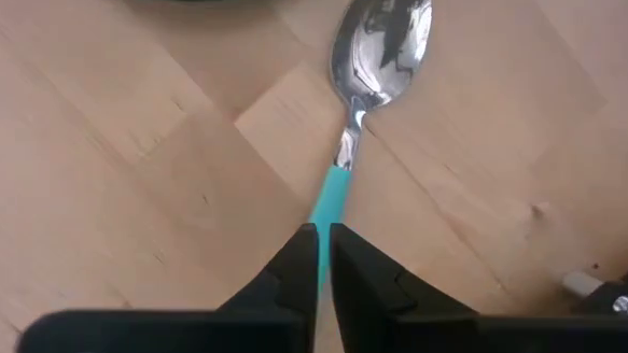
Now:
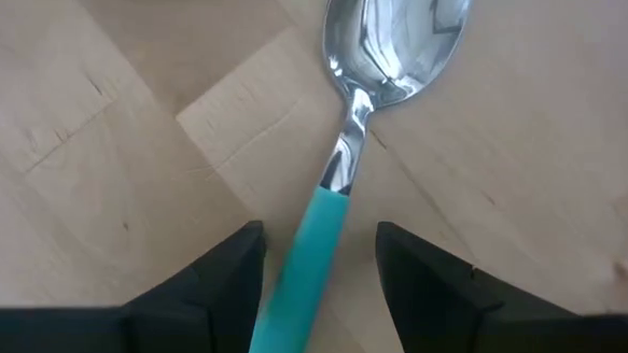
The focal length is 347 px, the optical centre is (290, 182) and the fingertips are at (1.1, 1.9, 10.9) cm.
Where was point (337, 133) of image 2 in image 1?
[343, 128]
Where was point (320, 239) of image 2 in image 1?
[333, 197]
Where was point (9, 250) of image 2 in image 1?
[128, 219]
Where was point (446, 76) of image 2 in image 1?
[418, 84]
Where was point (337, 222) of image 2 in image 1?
[344, 186]
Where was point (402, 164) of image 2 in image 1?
[387, 146]
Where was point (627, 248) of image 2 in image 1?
[540, 195]
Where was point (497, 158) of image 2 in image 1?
[452, 139]
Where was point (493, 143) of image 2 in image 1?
[450, 129]
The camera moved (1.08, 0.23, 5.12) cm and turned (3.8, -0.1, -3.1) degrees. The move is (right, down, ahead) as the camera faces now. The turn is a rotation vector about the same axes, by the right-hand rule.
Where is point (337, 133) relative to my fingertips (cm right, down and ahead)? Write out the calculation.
Match in image 1: (343, 128)
Lens distortion: small
Without the rotation = (343, 128) rotated by (-3.8, 0.1, 3.1) degrees = (345, 154)
Disparity in y = 154 - 133 = 21 px
Pixels from centre = 154 - 182 = -28 px
Depth = (focal length · move down - pixels from centre · move ahead) / disparity = (347 · 0.23 - (-28) · 5.12) / 21 = (79.81 - (-143.36)) / 21 = 223.17 / 21 = 10.6 cm
Right of the camera = (x - centre x) · depth / focal length = (337 - 290) · 10.6 / 347 = 1.4 cm
Down from the camera = (y - centre y) · depth / focal length = (133 - 182) · 10.6 / 347 = -1.5 cm
From the fingertips = (right, down, depth) - fingertips = (1.4, -1.5, 10.6) - (1.1, 1.9, 10.9) = (0.3, -3.4, -0.3) cm
Between the fingers? no
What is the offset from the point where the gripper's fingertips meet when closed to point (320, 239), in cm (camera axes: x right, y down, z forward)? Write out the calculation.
Match in image 1: (333, 197)
Lens distortion: small, but the shift is too small to rely on once the turn is undone
Estimated depth ≈ 9.9 cm
Right of the camera = (x - centre x) · depth / focal length = (320 - 290) · 9.9 / 347 = 0.9 cm
Down from the camera = (y - centre y) · depth / focal length = (239 - 182) · 9.9 / 347 = 1.6 cm
From the fingertips = (right, down, depth) - fingertips = (0.9, 1.6, 9.9) - (1.1, 1.9, 10.9) = (-0.2, -0.3, -1.0) cm
Between the fingers? yes
